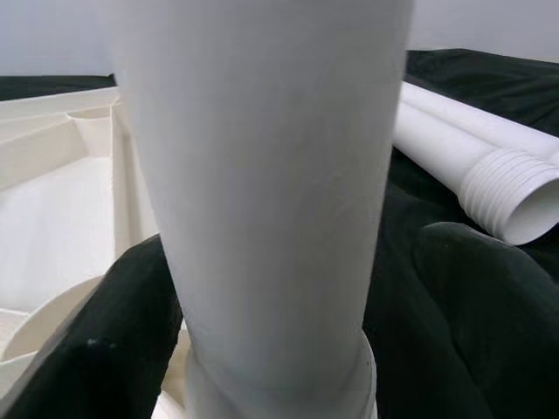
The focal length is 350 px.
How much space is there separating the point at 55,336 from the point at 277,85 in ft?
0.179

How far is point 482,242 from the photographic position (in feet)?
0.256

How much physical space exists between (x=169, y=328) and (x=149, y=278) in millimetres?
10

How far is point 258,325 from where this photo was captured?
57 millimetres

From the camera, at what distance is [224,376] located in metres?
0.067

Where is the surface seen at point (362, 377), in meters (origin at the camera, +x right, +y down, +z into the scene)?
(0.018, 0.037, 0.075)

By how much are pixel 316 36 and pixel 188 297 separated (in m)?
0.048

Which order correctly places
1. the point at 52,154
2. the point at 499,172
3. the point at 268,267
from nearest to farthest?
the point at 268,267
the point at 499,172
the point at 52,154

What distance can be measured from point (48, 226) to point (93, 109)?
0.126 metres

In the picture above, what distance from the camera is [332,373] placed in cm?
6.5

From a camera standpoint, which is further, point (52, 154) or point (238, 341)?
point (52, 154)

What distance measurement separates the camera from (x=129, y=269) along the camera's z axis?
67mm

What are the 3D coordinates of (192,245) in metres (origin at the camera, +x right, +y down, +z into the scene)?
(-0.014, 0.007, 0.055)

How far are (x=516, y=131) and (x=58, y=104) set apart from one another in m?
0.351

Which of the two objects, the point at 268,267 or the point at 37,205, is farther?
the point at 37,205

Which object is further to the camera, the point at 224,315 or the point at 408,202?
the point at 408,202

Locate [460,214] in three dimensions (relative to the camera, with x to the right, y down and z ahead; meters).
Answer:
(0.109, 0.006, 0.210)

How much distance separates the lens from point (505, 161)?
7.34 inches

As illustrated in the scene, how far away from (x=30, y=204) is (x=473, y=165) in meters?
0.291

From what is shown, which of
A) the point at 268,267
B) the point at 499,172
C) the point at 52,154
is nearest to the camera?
the point at 268,267

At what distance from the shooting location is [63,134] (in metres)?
0.292

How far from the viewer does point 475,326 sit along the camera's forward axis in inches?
2.75

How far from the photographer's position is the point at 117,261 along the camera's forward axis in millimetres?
72
